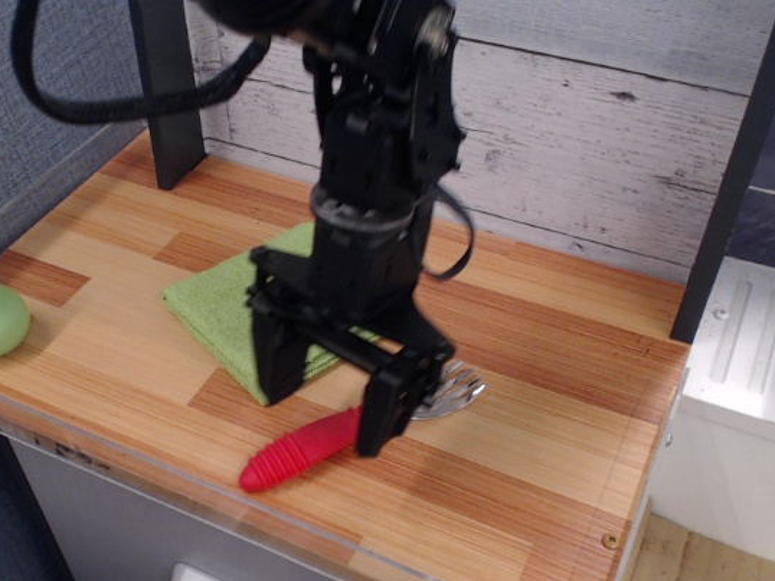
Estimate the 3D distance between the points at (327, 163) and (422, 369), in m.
0.092
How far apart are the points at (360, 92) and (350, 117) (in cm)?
3.5
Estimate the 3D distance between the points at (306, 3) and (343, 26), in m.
0.034
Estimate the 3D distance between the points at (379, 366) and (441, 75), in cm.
11.7
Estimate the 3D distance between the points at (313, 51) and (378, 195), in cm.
5.9
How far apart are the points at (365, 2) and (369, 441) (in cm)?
18.0
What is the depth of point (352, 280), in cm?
33.9
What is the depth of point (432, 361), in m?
0.343
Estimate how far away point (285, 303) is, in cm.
38.1
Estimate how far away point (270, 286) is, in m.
0.380
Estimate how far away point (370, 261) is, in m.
0.332
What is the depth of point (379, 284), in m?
0.346
